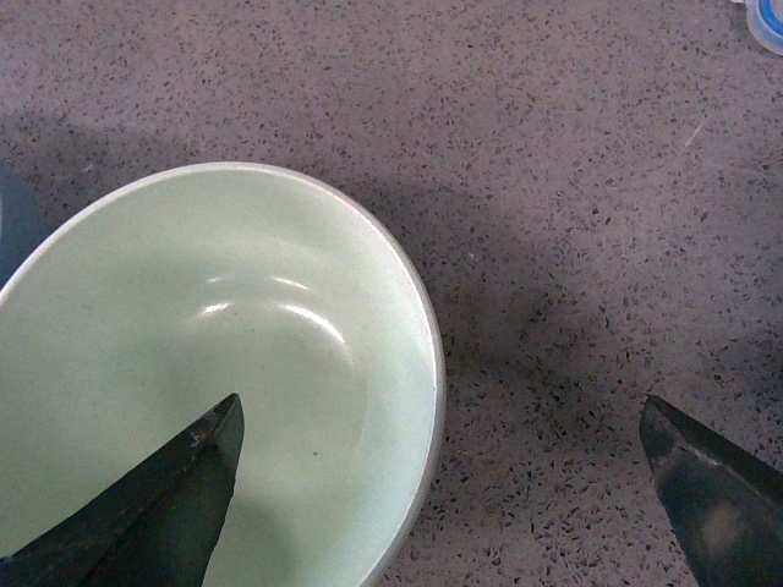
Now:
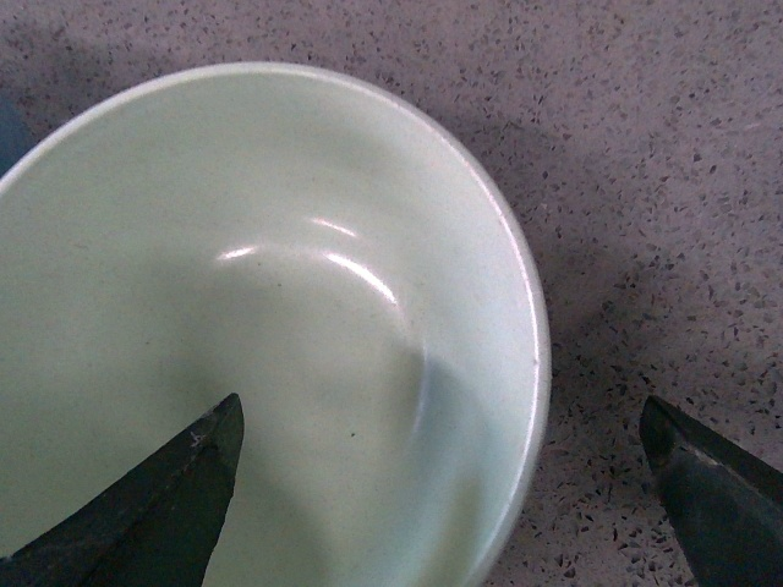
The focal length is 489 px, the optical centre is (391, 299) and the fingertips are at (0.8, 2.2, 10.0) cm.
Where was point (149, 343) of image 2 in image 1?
[144, 383]
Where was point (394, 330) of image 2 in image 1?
[347, 365]
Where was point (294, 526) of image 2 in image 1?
[266, 531]
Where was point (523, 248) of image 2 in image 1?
[425, 299]
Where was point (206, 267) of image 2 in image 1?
[190, 317]
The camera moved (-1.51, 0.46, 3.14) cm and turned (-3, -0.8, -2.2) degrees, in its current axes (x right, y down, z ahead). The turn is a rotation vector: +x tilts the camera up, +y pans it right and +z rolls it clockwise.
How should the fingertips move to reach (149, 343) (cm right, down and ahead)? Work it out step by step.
In image 1: (144, 383)
Lens distortion: small
Corrected for the turn = (144, 383) rotated by (3, 0.8, 2.2) degrees = (152, 347)
Shift in y = 347 - 343 = 4 px, too small to triangulate
Estimated depth ~ 14.9 cm
Right of the camera = (x - centre x) * depth / focal length = (149 - 391) * 14.9 / 489 = -7.4 cm
Down from the camera = (y - centre y) * depth / focal length = (343 - 299) * 14.9 / 489 = 1.3 cm
From the fingertips = (right, down, depth) - fingertips = (-7.4, 1.3, 14.9) - (0.8, 2.2, 10.0) = (-8.2, -0.9, 4.9) cm
Would the fingertips close on that exact spot? no
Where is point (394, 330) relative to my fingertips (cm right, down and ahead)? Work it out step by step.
In image 1: (347, 365)
Lens distortion: small
Corrected for the turn = (347, 365) rotated by (3, 0.8, 2.2) degrees = (352, 337)
Shift in x = 352 - 394 = -42 px
Pixels from centre = 352 - 391 = -39 px
Depth = (focal length * move right - pixels from centre * move ahead) / shift = (489 * (-1.51) - (-39) * 3.14) / (-42) = (-738.39 - (-122.46)) / (-42) = -615.93 / (-42) = 14.7 cm
Right of the camera = (x - centre x) * depth / focal length = (394 - 391) * 14.7 / 489 = 0.1 cm
Down from the camera = (y - centre y) * depth / focal length = (330 - 299) * 14.7 / 489 = 0.9 cm
From the fingertips = (right, down, depth) - fingertips = (0.1, 0.9, 14.7) - (0.8, 2.2, 10.0) = (-0.7, -1.3, 4.7) cm
Would the fingertips close on that exact spot? no
